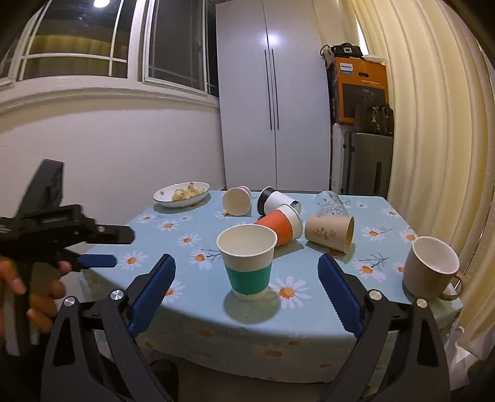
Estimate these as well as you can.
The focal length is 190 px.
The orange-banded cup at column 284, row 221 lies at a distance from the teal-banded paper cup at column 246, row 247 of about 11 cm.
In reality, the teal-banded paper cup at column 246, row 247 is 6 cm wide.
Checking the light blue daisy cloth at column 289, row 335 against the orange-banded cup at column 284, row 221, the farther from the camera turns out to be the orange-banded cup.
